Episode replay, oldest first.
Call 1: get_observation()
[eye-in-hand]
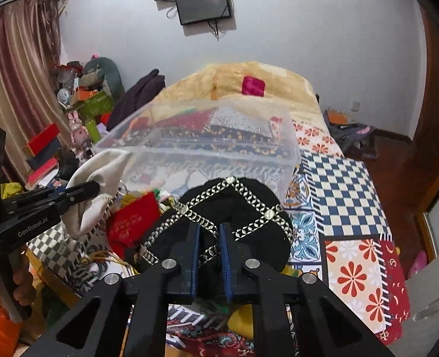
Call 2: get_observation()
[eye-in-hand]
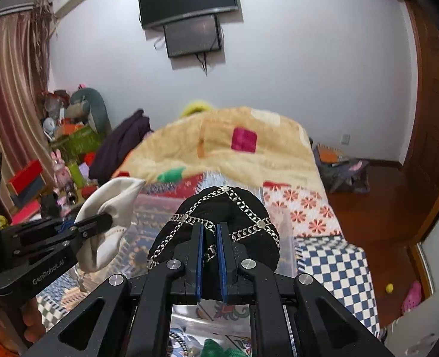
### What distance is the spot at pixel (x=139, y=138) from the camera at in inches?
31.8 in.

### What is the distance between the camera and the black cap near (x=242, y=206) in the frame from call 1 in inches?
Approximately 5.5 in.

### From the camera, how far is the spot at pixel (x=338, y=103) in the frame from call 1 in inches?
About 50.2 in.

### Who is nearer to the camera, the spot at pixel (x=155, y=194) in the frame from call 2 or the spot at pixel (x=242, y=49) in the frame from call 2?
The spot at pixel (x=155, y=194) in the frame from call 2 is the nearer one.

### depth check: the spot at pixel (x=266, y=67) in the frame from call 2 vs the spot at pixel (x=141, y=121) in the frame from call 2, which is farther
The more distant is the spot at pixel (x=266, y=67) in the frame from call 2.

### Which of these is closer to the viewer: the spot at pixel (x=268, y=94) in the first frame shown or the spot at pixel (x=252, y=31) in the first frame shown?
The spot at pixel (x=268, y=94) in the first frame shown.

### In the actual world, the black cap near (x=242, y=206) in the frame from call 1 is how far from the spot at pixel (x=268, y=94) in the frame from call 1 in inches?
Straight line: 23.9 in.

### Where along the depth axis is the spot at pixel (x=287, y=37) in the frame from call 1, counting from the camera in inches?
40.3 in from the camera.

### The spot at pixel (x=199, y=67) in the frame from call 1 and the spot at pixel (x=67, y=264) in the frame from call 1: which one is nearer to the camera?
Pretty sure it's the spot at pixel (x=67, y=264) in the frame from call 1.

